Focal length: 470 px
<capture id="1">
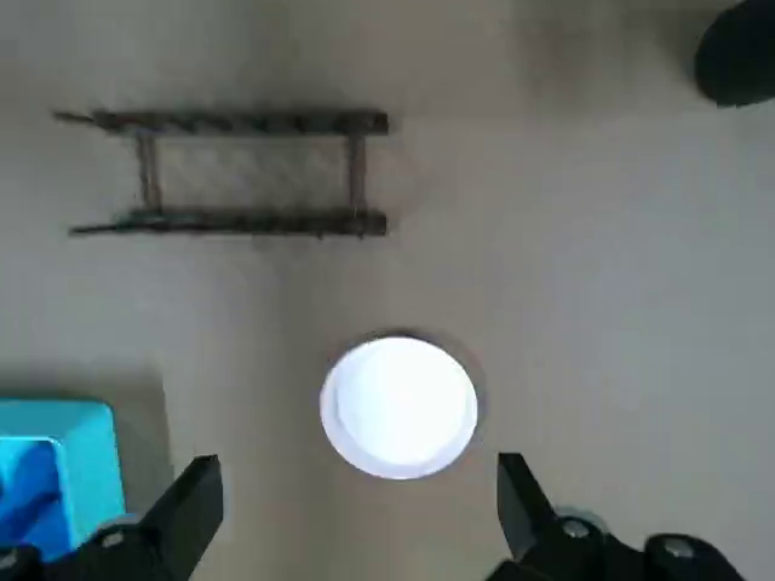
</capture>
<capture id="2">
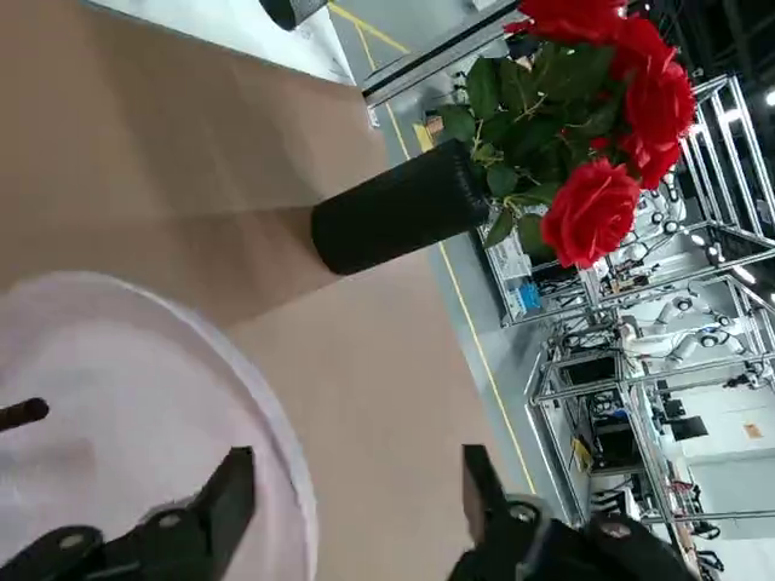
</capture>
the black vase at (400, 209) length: 8 in
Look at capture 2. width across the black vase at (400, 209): 4 in
